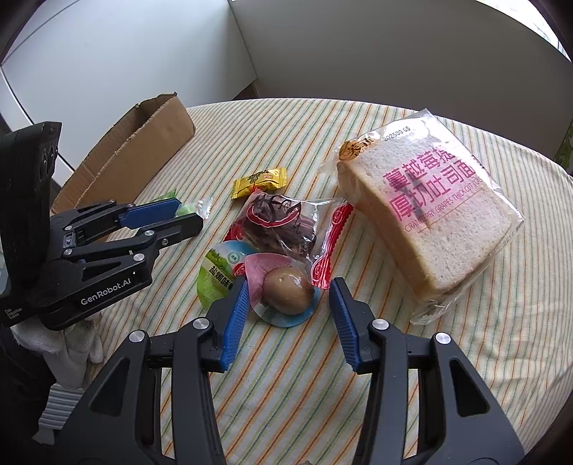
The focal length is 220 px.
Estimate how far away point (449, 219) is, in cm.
8.7
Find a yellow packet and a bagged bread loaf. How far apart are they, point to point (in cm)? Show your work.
Yellow packet: pixel (259, 182), depth ≈ 16.3 cm
Bagged bread loaf: pixel (430, 215), depth ≈ 9.2 cm
Gap across the image ≈ 9.5 cm
Depth gap = 16.3 - 9.2 = 7.1 cm
Distance = √(gap across the image² + depth gap²) = √(9.5² + 7.1²) = 11.9 cm
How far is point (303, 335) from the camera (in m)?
0.11
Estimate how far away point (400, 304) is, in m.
0.10
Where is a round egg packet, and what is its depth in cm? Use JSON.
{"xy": [286, 291], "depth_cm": 10.6}
